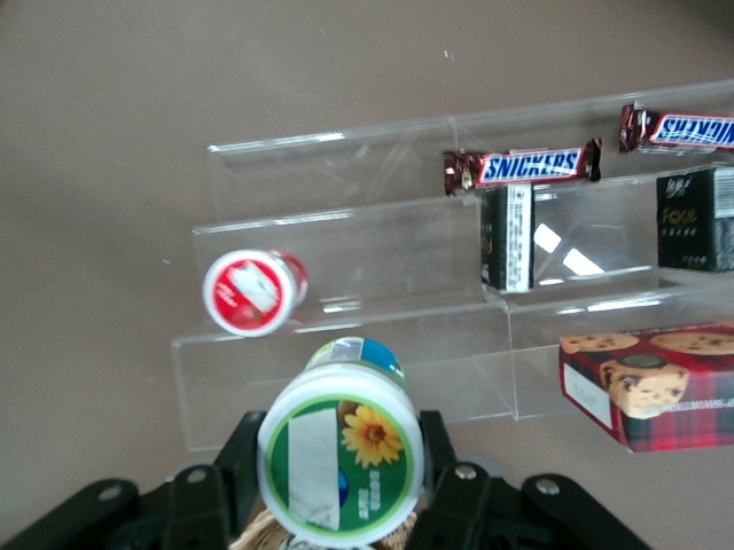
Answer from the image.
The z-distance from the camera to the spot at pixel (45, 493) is four hundred sixty-four millimetres.
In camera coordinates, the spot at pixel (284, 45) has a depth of four hundred thirty-one millimetres.
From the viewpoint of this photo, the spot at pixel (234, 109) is four hundred thirty-six millimetres away.
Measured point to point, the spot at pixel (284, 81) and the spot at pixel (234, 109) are fifty-seven millimetres apart.
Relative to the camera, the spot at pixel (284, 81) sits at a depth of four hundred thirty-four millimetres.
